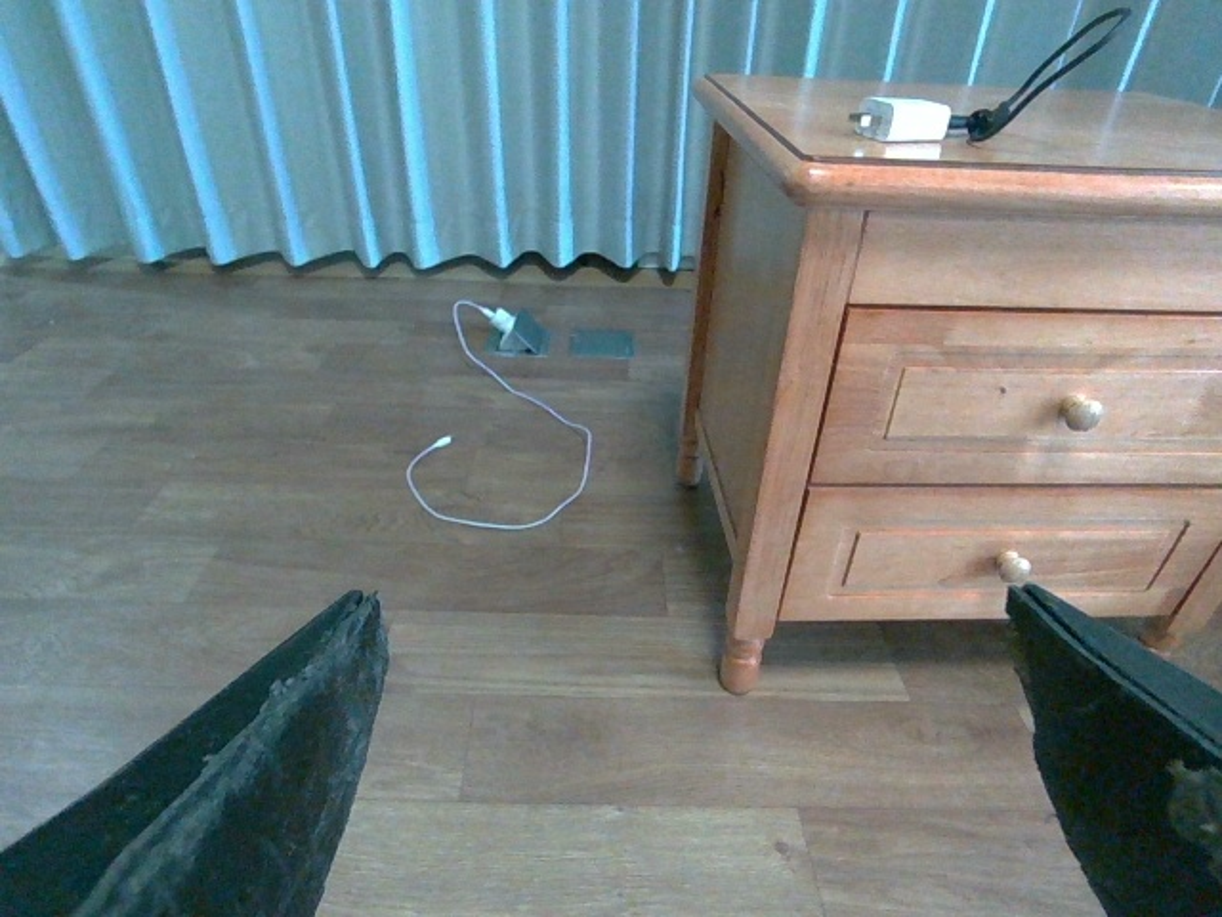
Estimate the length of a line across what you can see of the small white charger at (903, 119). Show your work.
True size ≈ 6.5 cm
Endpoints: (850, 117), (949, 122)
Apparent size = √((949 − 850)² + (122 − 117)²) = 99 px
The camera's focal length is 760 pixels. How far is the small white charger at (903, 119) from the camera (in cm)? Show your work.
Distance = focal length × true size / apparent size = 760 × 6.5 / 99 = 49.9 cm
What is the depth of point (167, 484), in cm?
104.3
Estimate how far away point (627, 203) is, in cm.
170.2
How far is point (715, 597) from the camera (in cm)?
87.8
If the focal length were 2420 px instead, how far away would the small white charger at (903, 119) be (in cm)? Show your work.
Distance = focal length × true size / apparent size = 2420 × 6.5 / 99 = 158.9 cm
